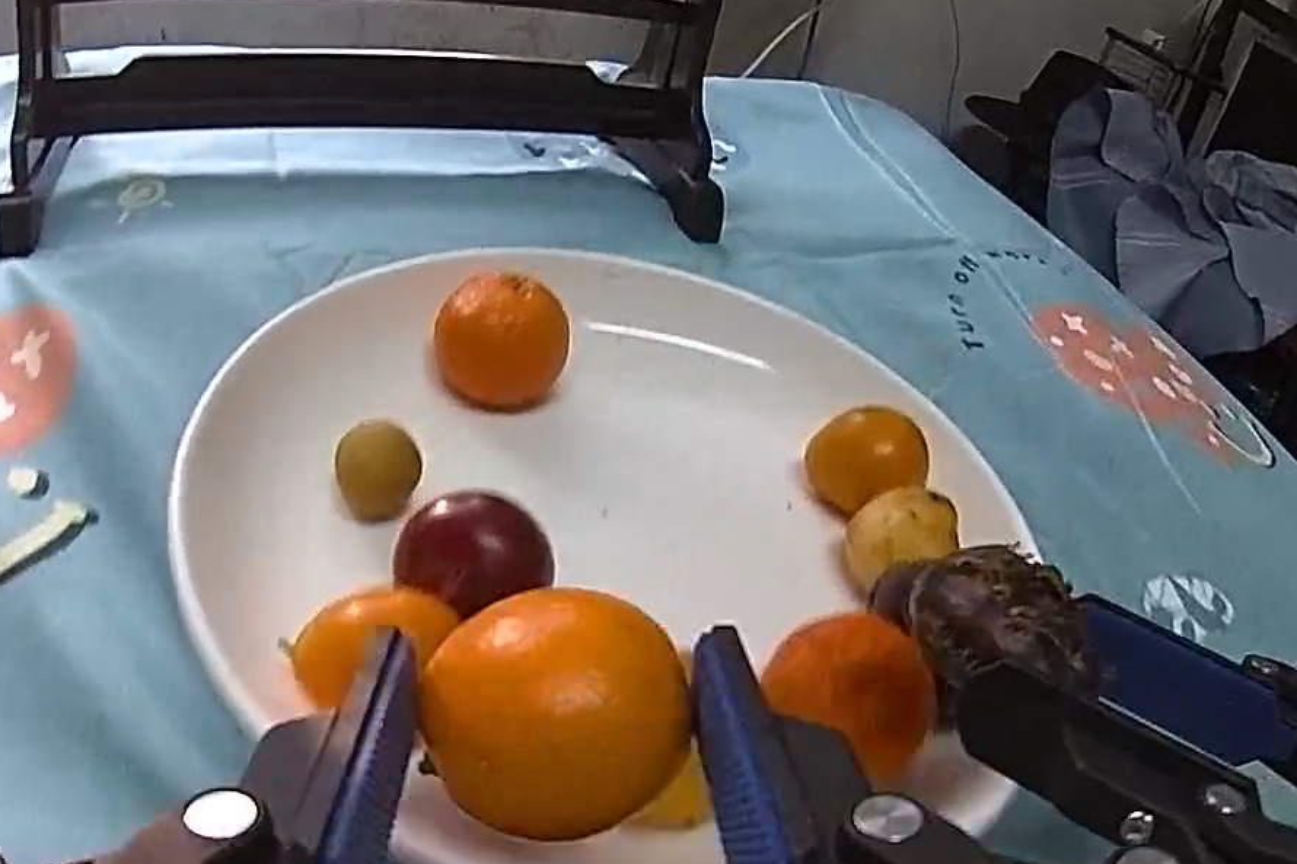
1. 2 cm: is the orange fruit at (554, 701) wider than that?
yes
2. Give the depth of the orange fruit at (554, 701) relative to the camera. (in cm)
11.1 cm
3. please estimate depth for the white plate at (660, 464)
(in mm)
302 mm
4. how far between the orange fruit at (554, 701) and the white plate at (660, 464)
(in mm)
195 mm
